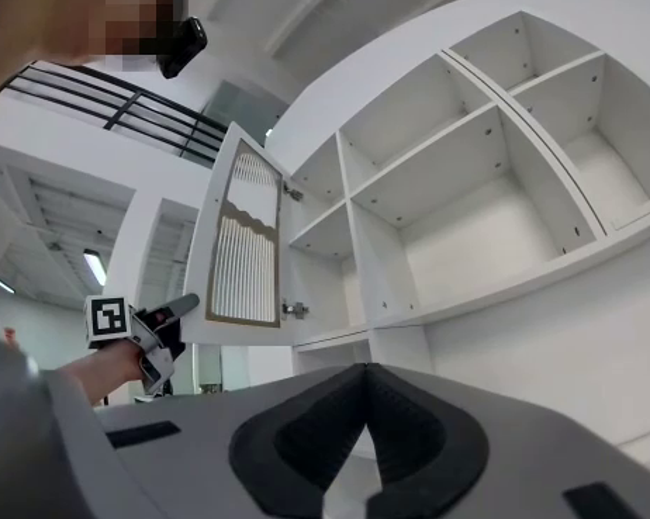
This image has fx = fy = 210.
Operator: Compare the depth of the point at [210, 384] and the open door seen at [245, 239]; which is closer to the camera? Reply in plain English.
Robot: the open door seen at [245, 239]
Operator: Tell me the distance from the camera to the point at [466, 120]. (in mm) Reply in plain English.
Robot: The depth is 314 millimetres.
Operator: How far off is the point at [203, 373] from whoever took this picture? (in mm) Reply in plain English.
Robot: The point at [203, 373] sits about 6047 millimetres away.
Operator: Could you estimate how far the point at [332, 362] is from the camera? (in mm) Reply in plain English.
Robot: Roughly 606 millimetres.
